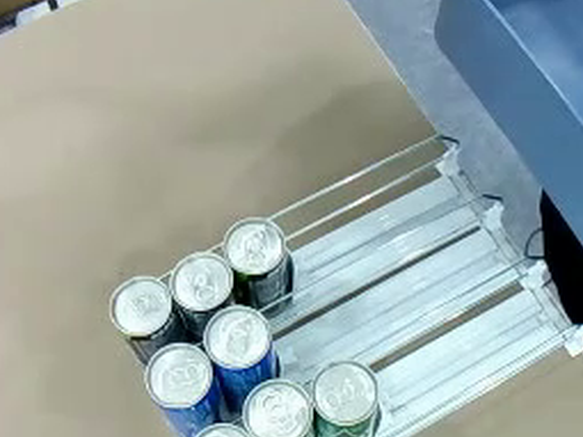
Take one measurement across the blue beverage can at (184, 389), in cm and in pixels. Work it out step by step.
Physical size ≈ 4.7 cm
Endpoints: (160, 406), (211, 371)
Apparent size = √((211 - 160)² + (406 - 371)²) = 62 px
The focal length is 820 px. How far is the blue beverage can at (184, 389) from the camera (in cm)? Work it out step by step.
Depth = focal length · physical size / apparent size = 820 · 4.7 / 62 = 62.2 cm
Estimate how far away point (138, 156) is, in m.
0.830
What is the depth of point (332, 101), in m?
0.870
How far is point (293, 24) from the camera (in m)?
0.906
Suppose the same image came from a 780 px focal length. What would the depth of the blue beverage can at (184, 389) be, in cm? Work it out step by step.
Depth = focal length · physical size / apparent size = 780 · 4.7 / 62 = 59.1 cm
